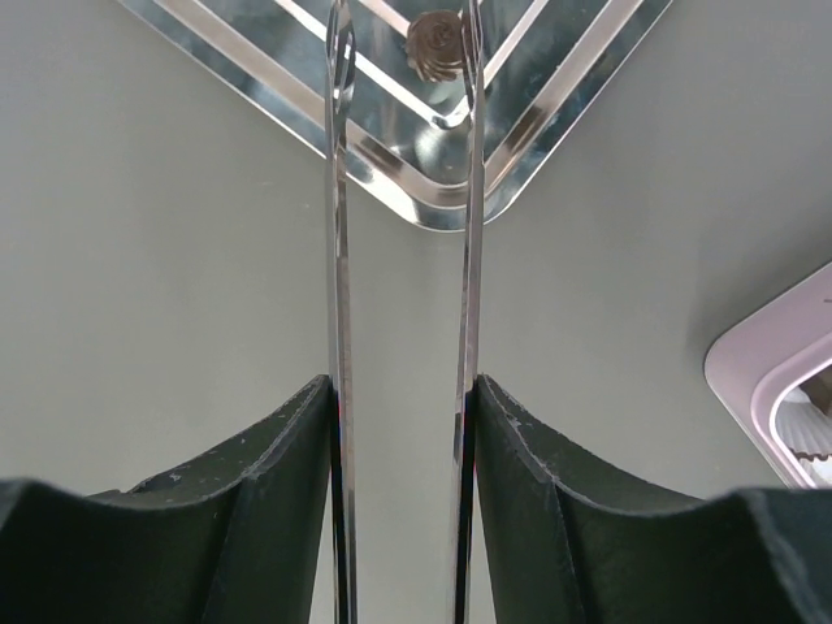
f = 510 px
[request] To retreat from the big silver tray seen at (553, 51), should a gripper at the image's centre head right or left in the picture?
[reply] left
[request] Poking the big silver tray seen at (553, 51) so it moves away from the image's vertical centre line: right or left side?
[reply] left
